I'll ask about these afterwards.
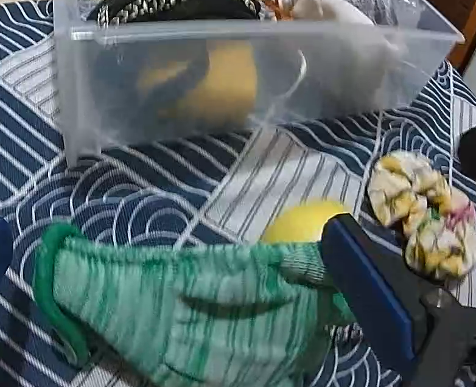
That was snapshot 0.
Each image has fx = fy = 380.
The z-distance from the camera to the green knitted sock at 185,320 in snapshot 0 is twelve centimetres.
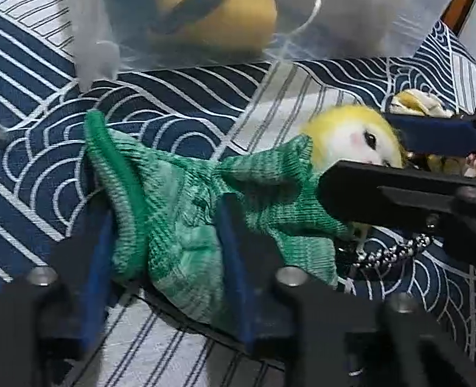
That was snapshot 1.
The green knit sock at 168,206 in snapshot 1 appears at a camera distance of eleven centimetres.
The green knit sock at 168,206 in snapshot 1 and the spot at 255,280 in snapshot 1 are four centimetres apart.
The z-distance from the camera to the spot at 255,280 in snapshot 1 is nine centimetres.
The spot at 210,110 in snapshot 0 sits eighteen centimetres from the camera.
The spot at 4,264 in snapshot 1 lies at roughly ten centimetres from the camera.
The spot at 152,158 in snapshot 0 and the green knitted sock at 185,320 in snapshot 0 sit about nine centimetres from each other.
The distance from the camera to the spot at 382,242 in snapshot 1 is sixteen centimetres.
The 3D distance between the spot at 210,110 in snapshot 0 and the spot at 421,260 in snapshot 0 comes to fourteen centimetres.
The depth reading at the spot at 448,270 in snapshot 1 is sixteen centimetres.
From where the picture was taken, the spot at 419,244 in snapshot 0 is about eighteen centimetres away.
